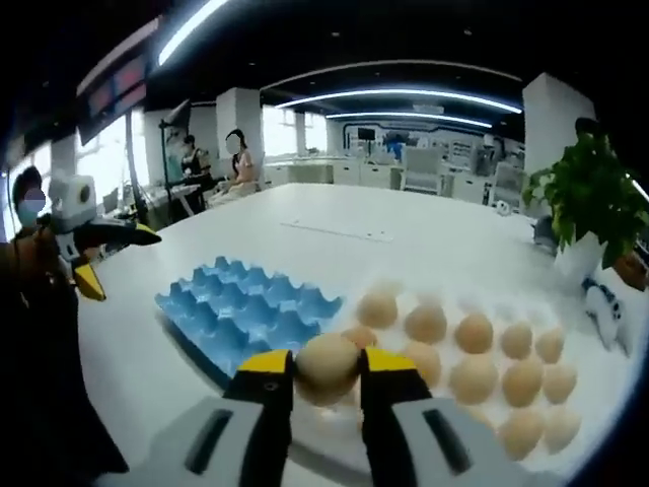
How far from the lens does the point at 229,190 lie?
81.87 inches

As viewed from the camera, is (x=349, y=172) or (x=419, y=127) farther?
(x=419, y=127)

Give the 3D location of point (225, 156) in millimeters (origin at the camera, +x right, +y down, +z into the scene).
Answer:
(-2126, -1974, 3774)

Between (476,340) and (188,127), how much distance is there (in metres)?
1.98

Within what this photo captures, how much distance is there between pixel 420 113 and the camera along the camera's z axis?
4760mm

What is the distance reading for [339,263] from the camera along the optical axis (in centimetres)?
35.6

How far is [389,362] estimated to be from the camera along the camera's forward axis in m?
0.09

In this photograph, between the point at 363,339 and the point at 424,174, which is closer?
the point at 363,339

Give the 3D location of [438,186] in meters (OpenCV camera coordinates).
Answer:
(1.260, -0.738, 2.103)

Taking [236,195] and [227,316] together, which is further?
[236,195]

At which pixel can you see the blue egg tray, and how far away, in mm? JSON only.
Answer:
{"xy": [242, 309], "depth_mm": 218}

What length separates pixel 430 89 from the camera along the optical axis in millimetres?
3245

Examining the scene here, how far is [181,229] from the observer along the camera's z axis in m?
0.57

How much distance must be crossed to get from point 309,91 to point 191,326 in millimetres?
5636

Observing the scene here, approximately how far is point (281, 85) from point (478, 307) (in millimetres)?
5267

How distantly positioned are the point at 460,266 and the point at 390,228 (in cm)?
20.4

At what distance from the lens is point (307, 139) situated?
5721 millimetres

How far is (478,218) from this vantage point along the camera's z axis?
0.57 m

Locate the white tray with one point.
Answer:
[598, 406]
